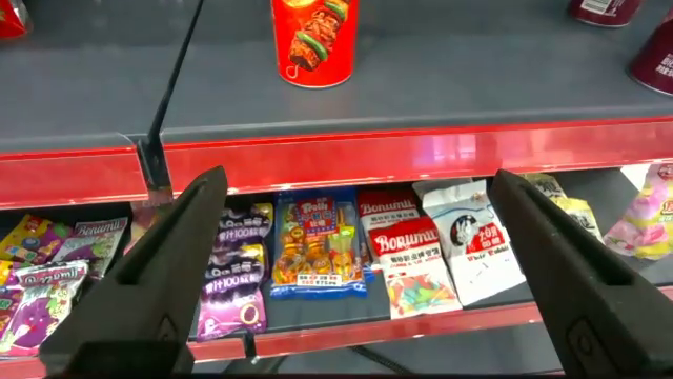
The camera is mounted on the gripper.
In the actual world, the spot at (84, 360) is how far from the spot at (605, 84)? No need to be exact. 39 centimetres
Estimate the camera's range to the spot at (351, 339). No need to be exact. 59 centimetres
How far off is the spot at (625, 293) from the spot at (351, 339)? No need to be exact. 56 centimetres
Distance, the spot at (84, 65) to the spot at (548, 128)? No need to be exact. 39 centimetres
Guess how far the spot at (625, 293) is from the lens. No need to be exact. 8 centimetres
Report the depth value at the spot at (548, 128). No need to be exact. 26 centimetres
